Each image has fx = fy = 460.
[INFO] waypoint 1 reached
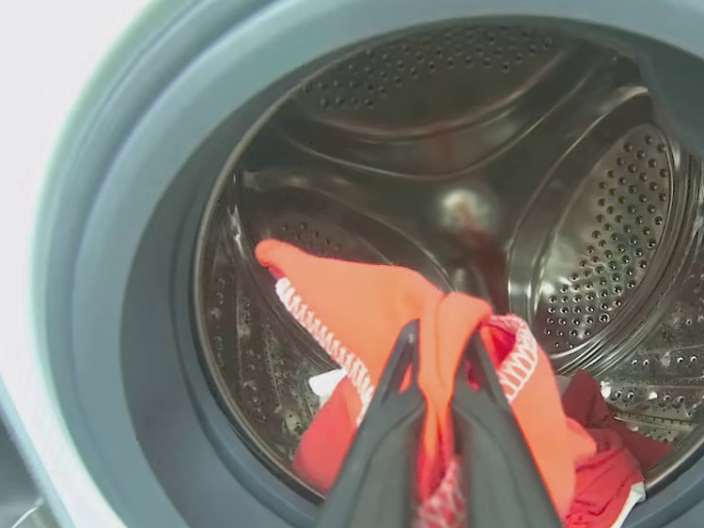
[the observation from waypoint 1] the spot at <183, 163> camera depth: 6.1 in
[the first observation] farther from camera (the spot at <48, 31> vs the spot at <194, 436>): the spot at <194, 436>
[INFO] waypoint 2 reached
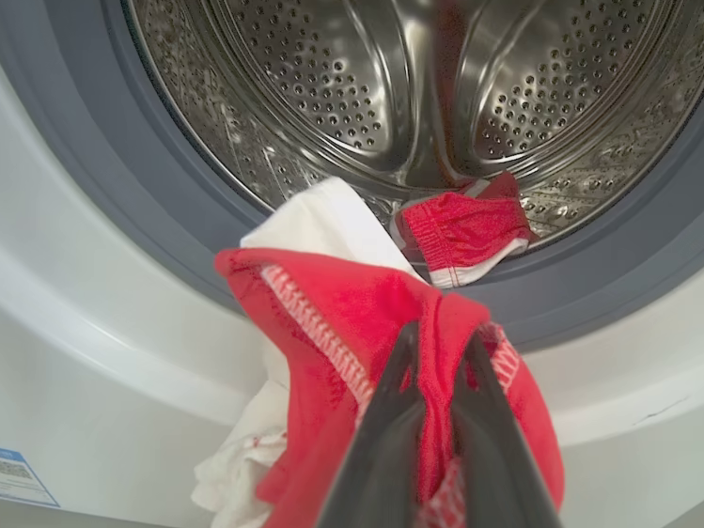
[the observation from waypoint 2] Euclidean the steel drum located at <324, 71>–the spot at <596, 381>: 17.4 in
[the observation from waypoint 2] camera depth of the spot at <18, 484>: 16.5 in
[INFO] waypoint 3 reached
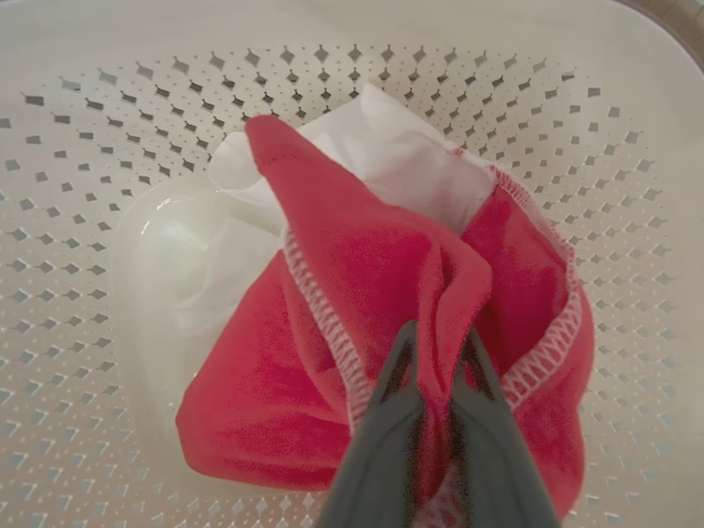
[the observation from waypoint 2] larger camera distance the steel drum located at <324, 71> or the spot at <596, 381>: the steel drum located at <324, 71>
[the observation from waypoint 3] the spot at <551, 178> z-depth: 7.3 in
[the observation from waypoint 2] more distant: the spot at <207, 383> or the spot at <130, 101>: the spot at <207, 383>
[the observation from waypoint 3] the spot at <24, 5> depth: 6.6 in
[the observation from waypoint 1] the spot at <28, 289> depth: 7.2 in
